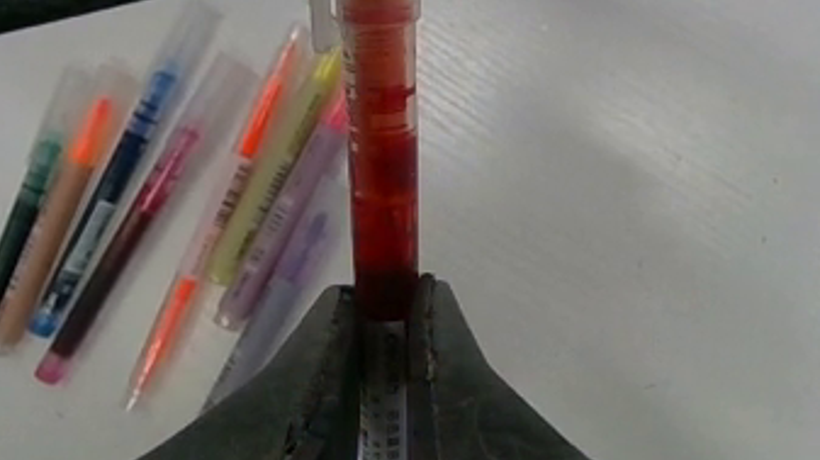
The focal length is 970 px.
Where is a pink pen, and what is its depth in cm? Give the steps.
Position in the image: (227, 86)
Edges: (47, 384), (240, 62)
Size in the image = sqrt((240 - 47)^2 + (384 - 62)^2) = 375 px
Physical size ≈ 14.0 cm
Distance = focal length * physical size / size in the image = 970 * 14.0 / 375 = 36.2 cm
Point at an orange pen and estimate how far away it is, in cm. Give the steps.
Position in the image: (166, 332)
Edges: (135, 404), (302, 28)
Size in the image = sqrt((302 - 135)^2 + (404 - 28)^2) = 411 px
Physical size ≈ 15.0 cm
Distance = focal length * physical size / size in the image = 970 * 15.0 / 411 = 35.4 cm
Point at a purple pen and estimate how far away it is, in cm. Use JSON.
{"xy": [324, 147], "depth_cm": 33.8}
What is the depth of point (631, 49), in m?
0.317
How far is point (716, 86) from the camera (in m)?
0.307
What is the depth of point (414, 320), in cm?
12.8
